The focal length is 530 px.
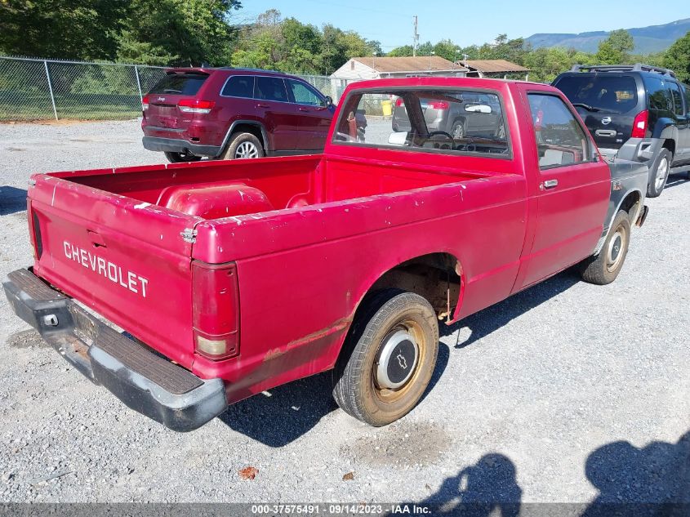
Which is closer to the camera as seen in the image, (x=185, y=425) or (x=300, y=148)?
(x=185, y=425)

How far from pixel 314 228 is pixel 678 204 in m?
9.14

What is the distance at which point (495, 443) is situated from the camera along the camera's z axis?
9.68 feet

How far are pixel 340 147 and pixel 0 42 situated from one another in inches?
1048

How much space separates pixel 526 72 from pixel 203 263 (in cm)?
7897

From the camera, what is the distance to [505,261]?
3.46 m

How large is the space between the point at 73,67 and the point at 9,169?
10742mm

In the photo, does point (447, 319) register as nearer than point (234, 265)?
No

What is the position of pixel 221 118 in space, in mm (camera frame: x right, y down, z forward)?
(-2078, -2354, 8930)

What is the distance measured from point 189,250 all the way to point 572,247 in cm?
324

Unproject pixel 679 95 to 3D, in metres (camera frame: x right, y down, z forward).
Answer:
(6.11, -2.98, 9.66)

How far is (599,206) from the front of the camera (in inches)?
174

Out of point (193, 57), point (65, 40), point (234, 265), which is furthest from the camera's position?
point (193, 57)

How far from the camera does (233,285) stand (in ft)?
6.73

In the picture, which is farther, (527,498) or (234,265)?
(527,498)

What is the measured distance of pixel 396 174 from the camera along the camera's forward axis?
410 centimetres

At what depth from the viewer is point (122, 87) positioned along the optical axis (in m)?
20.7

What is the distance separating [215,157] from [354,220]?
24.2 feet

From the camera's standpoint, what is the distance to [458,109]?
3973 mm

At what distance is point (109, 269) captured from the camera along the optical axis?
2.56 m

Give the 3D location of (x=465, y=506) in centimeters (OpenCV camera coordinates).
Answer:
(57, 118, 251)

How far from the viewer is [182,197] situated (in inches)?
144

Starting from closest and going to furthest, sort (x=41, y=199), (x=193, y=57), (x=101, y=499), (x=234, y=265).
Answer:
(x=234, y=265) < (x=101, y=499) < (x=41, y=199) < (x=193, y=57)
